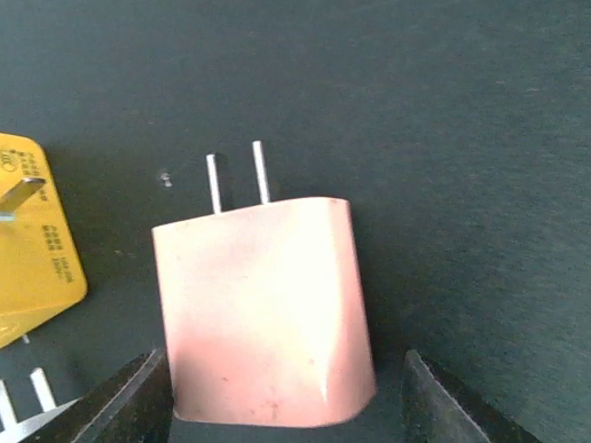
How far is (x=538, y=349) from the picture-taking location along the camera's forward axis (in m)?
0.087

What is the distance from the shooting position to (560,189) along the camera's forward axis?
0.281ft

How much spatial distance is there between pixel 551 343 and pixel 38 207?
143mm

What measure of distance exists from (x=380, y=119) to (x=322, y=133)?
0.046 feet

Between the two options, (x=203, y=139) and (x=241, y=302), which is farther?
(x=203, y=139)

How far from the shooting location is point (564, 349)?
85mm

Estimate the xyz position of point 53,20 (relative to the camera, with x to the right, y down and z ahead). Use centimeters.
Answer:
(-8.2, -6.8, 14.9)

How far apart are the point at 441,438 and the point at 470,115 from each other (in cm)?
6.2

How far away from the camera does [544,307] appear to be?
87 mm

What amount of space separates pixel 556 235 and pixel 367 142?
4.2 centimetres

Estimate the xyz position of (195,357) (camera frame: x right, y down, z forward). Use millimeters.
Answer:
(-20, 27, 89)

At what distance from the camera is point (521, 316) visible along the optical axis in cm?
8.9

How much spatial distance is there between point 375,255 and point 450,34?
0.049m

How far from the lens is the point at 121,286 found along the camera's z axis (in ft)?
0.447

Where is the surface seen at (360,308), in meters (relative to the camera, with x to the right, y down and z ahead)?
(0.013, 0.017, 0.088)

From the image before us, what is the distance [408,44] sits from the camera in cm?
9.8

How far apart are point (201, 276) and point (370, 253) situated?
1.50 inches

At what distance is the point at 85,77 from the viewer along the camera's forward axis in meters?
0.142

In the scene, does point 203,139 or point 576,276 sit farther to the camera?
point 203,139

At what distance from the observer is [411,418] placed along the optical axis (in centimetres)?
7.6

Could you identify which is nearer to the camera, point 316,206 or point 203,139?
point 316,206
